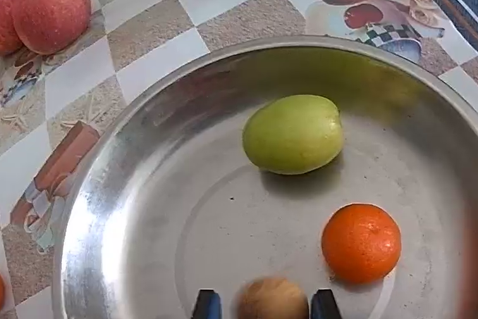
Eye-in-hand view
Would pulling the small round brown fruit located at x=274, y=312 toward the mandarin located at x=361, y=242 mean dragging it to the right in the image?
Yes
To shift the view from the mandarin located at x=361, y=242 toward the small round brown fruit located at x=274, y=312, should the camera pan left or right?
Left
